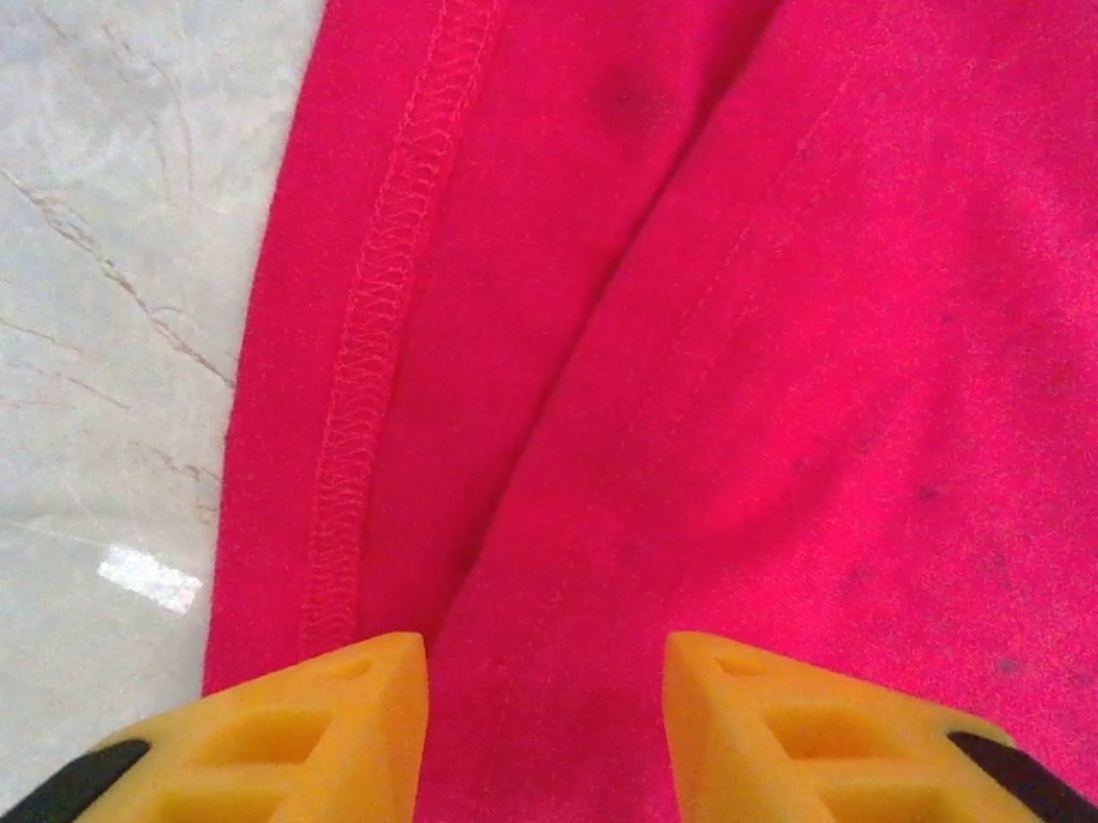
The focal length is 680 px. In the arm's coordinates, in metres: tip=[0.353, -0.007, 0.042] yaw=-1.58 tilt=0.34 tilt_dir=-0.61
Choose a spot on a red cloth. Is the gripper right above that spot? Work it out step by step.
Red cloth: pixel (772, 343)
Going straight down, the gripper lands at: (519, 602)
Gap right in the picture ≈ 0.044 m
Gap up in the picture ≈ 0.042 m
Picture right, in the arm's axes = (cos(yaw), sin(yaw)) = (cos(-1.58), sin(-1.58)) = (-0.009, -1.000)
Picture up, in the arm's axes = (-sin(yaw), cos(yaw)) = (1.000, -0.009)
Move = gap right × picture right + gap up × picture up = 0.044 × (-0.009, -1.000) + 0.042 × (1.000, -0.009) = (0.042, -0.044) m
Goal = tip + move = (0.353, -0.007) + (0.042, -0.044) = (0.395, -0.051) m
Length of the move = √(0.042² + (-0.044)²) = 0.061 m
Lined up (within 0.02 m)? 0.061 ≥ 0.02, so no
